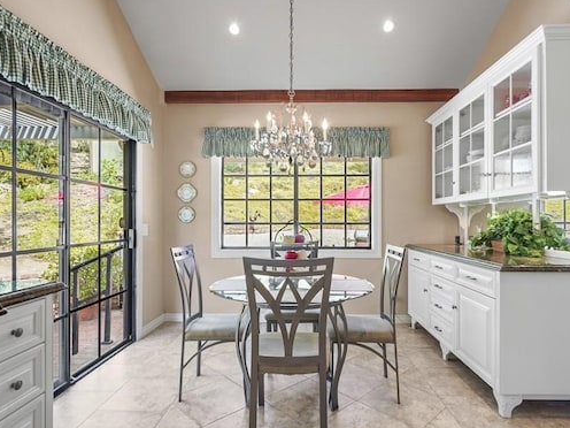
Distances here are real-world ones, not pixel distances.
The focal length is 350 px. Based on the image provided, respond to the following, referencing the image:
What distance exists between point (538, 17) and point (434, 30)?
889 mm

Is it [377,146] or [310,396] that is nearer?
[310,396]

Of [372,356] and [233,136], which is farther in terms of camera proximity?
[233,136]

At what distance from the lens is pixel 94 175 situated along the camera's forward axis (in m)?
3.07

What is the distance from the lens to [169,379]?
2699 mm

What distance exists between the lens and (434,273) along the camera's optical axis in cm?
312

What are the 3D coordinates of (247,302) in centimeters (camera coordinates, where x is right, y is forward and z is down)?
(-21, 196, 50)

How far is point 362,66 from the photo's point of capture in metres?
3.77

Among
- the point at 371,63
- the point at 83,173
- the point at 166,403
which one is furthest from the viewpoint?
the point at 371,63

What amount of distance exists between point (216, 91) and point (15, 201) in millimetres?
2513

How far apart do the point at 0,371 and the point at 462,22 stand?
4.17 meters

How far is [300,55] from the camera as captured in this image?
3673 millimetres

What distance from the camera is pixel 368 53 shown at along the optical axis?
363cm

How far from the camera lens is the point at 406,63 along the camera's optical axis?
3.72 meters

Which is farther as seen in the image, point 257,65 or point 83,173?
point 257,65

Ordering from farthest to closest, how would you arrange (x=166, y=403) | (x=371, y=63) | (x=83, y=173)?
(x=371, y=63) > (x=83, y=173) > (x=166, y=403)

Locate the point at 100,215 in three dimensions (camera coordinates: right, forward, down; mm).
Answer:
(-1634, 3137, 18)

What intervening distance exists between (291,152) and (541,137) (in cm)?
164

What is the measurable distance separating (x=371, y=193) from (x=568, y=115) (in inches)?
84.9

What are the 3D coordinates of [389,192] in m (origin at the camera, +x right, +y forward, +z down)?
(1.24, 4.09, -0.25)

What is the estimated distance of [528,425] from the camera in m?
2.01

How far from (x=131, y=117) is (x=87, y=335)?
6.54ft

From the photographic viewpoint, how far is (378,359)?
9.86 feet
